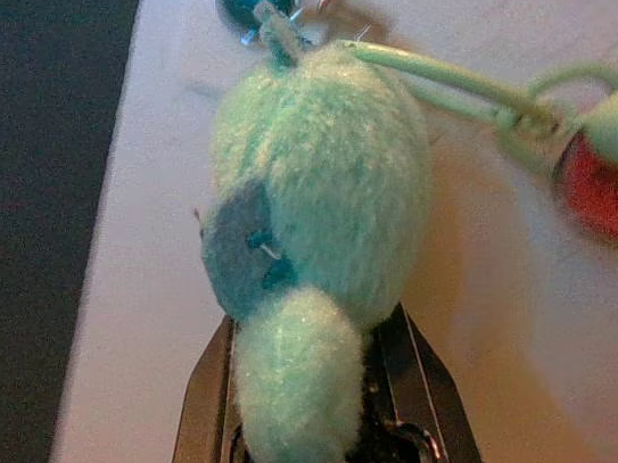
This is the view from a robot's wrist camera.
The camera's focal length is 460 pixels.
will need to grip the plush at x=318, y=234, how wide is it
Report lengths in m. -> Looks like 0.035 m.
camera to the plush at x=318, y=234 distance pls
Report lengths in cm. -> 6.9 cm, roughly.
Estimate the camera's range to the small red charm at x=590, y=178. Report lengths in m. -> The camera is 0.079 m from the small red charm at x=590, y=178.
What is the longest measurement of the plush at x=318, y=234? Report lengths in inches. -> Maybe 2.6 in.
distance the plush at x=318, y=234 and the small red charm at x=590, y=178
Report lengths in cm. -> They're about 5.0 cm apart.
